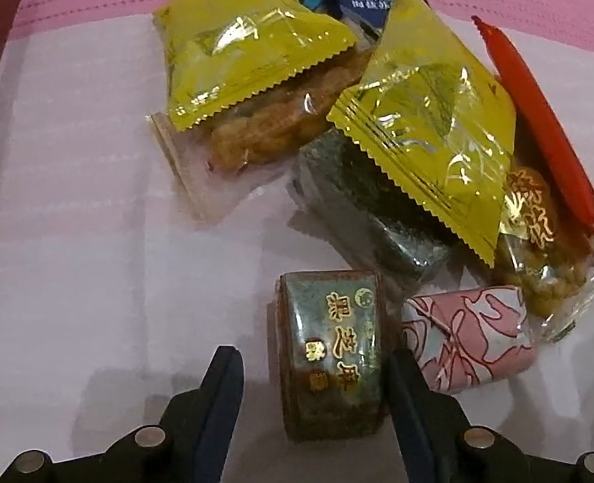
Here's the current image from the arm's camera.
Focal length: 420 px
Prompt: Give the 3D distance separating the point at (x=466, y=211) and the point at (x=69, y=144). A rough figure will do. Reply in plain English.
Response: They're about 16 cm apart.

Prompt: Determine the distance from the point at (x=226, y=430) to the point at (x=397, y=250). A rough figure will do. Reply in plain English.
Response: The distance is about 7 cm.

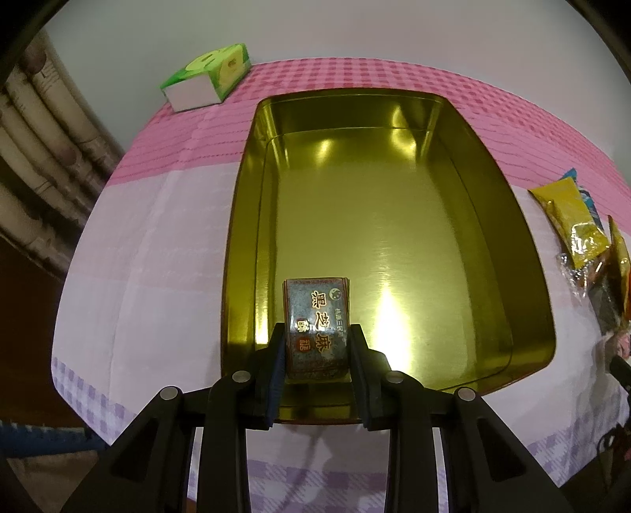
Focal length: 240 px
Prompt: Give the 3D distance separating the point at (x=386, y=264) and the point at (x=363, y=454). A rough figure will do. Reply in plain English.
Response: They're about 12 cm apart.

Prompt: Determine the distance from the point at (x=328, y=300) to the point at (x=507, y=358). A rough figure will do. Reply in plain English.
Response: The distance is about 14 cm.

